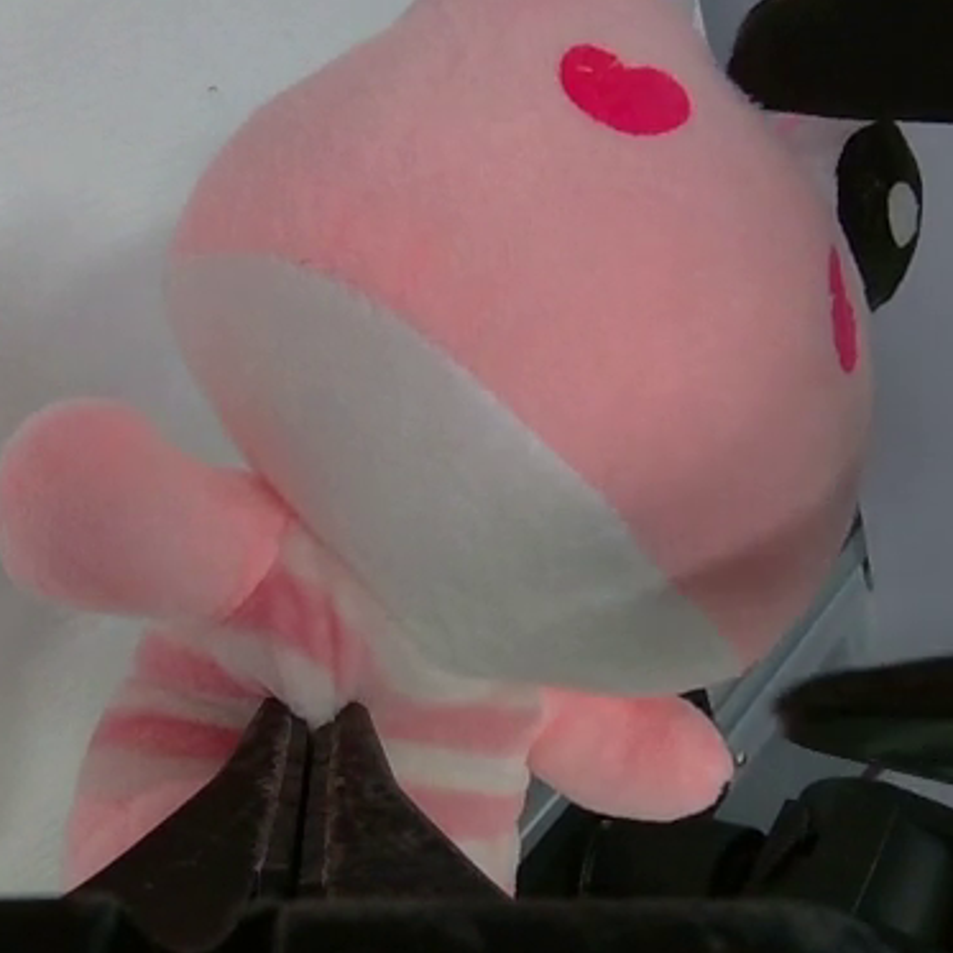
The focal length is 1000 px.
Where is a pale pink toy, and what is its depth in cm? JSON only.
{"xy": [517, 307], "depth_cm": 11.7}
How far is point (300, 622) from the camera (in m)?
0.14
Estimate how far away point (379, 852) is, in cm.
8.8
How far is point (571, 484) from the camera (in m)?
0.12
